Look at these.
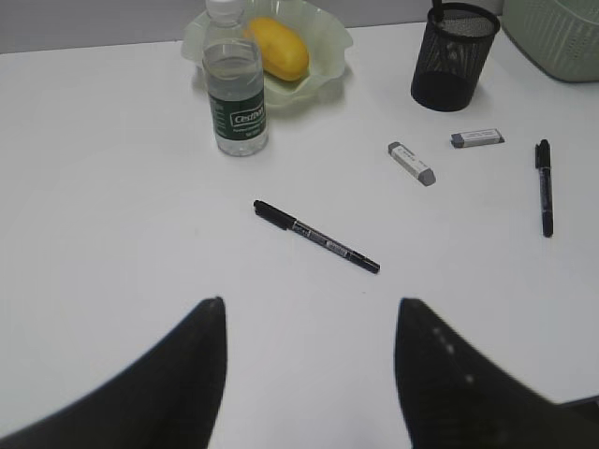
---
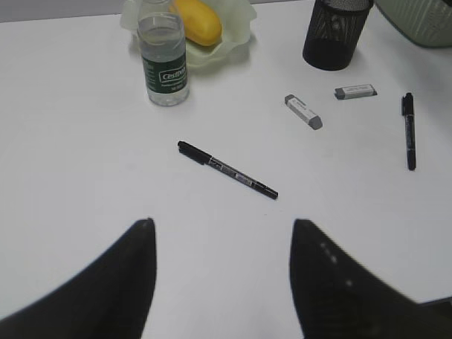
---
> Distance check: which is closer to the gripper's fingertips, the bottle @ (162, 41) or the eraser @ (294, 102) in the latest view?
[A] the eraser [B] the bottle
B
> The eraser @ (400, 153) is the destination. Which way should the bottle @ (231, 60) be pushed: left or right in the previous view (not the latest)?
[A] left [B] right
B
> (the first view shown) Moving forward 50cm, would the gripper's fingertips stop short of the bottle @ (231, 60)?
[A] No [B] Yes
A
